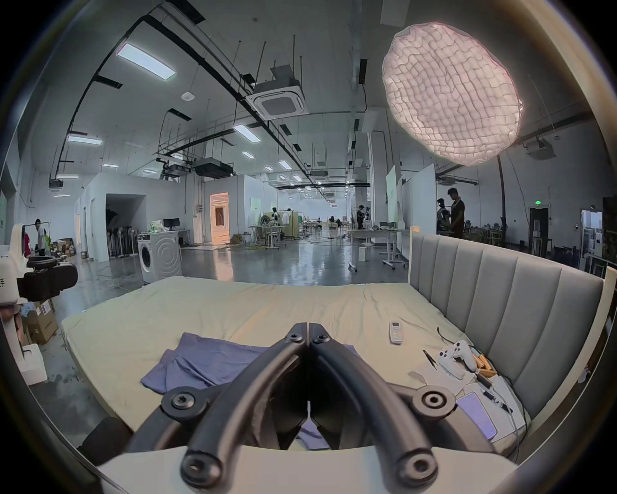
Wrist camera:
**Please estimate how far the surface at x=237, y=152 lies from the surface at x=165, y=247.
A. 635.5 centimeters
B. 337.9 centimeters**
A

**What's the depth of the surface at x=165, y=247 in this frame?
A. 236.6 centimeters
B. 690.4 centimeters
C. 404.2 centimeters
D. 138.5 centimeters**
A

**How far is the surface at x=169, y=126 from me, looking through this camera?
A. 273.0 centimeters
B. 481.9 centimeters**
B

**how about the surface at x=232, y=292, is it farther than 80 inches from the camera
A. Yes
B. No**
B

